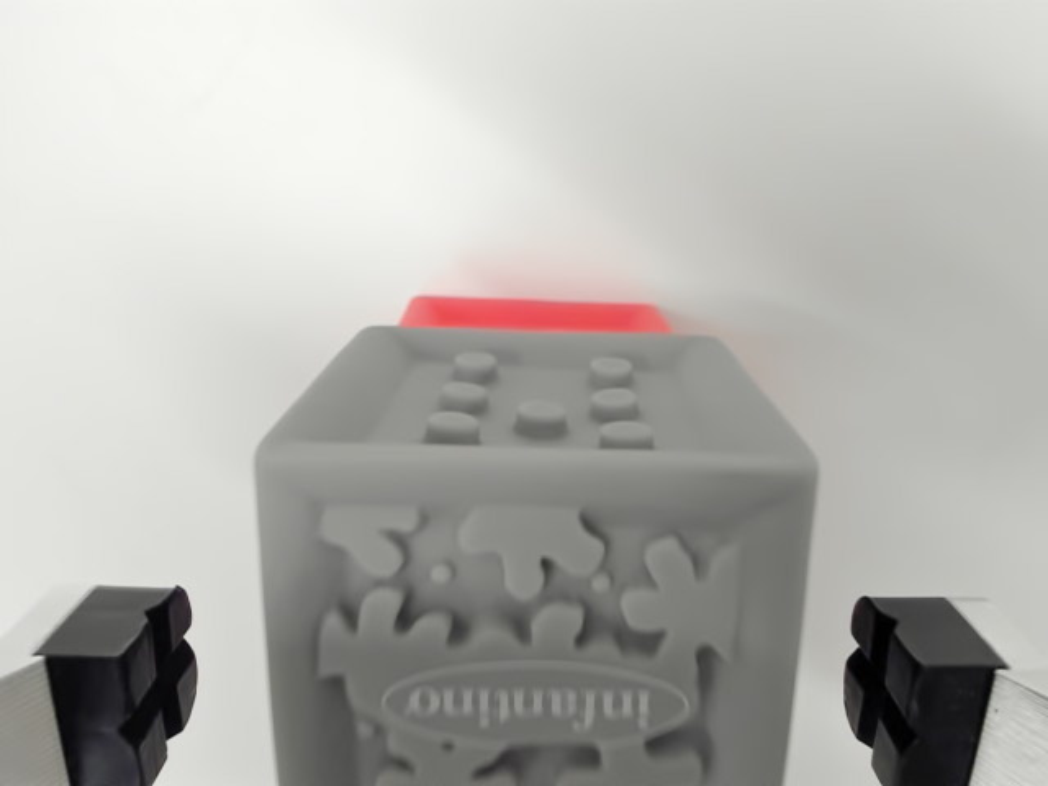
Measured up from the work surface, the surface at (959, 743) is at 10.3 centimeters.
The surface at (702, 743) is 10.3 centimeters above the work surface.
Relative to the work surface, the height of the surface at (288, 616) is 10.4 centimeters.
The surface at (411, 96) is 0.0 centimeters above the work surface.
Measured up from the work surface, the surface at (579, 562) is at 10.4 centimeters.
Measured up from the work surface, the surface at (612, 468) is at 10.3 centimeters.
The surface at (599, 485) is 10.3 centimeters above the work surface.
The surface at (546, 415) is 8.7 centimeters above the work surface.
